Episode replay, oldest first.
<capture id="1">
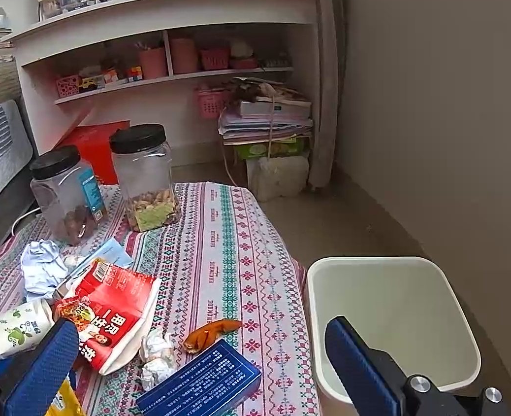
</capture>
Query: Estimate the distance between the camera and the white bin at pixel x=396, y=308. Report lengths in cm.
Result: About 46.1 cm.
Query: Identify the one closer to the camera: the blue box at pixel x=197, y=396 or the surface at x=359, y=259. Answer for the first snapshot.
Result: The blue box at pixel x=197, y=396.
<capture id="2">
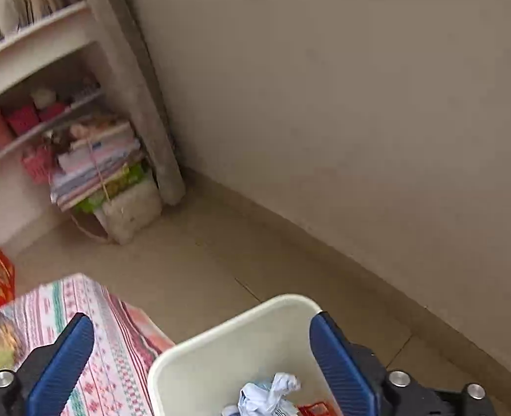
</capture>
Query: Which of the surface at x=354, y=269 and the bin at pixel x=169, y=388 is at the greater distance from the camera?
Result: The surface at x=354, y=269.
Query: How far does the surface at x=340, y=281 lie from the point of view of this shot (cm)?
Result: About 66.9 cm.
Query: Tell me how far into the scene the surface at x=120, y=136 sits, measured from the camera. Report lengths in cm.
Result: About 83.9 cm.
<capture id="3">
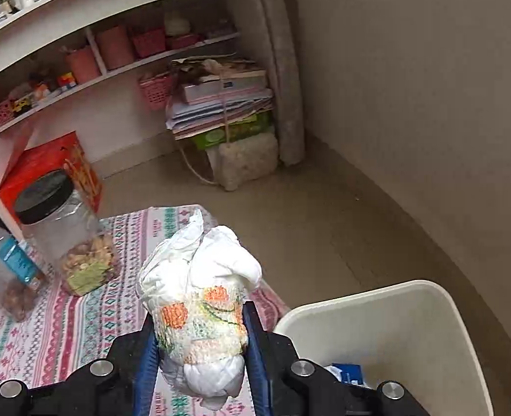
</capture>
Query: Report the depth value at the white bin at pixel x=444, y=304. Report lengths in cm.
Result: About 29.8 cm.
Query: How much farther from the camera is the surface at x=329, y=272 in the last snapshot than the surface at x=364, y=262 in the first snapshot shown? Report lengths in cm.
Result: 25.0 cm.
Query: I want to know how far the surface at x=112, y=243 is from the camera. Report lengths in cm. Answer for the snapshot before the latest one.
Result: About 94.8 cm.
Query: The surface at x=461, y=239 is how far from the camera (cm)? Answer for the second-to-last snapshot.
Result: About 37.0 cm.
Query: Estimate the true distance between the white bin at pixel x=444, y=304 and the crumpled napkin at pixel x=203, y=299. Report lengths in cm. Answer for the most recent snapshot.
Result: About 32.9 cm.
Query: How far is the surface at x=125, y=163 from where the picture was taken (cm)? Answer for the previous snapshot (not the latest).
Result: About 85.0 cm.
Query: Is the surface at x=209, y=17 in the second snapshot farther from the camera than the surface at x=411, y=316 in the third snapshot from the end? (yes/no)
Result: Yes.
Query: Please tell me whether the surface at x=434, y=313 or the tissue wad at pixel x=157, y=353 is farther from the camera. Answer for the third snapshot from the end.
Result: The surface at x=434, y=313.
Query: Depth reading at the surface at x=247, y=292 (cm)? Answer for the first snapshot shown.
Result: About 38.4 cm.
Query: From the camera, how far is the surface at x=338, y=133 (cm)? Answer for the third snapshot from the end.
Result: About 113.5 cm.
